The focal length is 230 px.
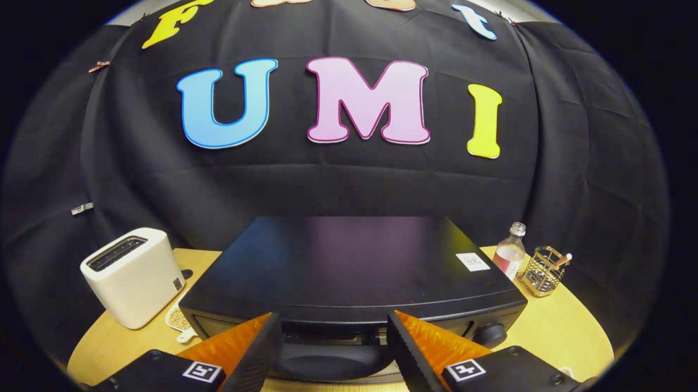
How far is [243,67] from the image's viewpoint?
0.534 metres

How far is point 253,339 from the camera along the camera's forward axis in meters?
0.088

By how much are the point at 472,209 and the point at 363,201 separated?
413mm

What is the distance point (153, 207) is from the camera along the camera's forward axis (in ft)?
1.893

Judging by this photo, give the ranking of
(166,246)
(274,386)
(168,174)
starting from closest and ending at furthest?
(274,386) < (166,246) < (168,174)

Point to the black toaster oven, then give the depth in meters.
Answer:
(355, 270), 0.211 meters

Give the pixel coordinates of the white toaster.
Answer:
(133, 277)

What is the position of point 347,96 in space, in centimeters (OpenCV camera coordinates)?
(0.1, -32.9, 60.6)

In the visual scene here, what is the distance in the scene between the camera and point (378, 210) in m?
0.710

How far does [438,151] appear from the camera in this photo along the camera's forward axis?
0.681 m

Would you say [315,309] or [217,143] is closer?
[315,309]

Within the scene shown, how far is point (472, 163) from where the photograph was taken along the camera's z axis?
707 mm

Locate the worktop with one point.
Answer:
[567,326]

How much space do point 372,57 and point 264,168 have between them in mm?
503

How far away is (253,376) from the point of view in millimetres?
63

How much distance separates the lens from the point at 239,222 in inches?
26.10

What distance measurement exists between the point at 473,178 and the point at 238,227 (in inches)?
31.71

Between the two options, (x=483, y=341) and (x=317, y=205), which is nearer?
(x=483, y=341)

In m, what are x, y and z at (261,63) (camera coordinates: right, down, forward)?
(-0.243, -0.462, 0.539)

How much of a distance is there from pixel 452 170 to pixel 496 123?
11.52 inches
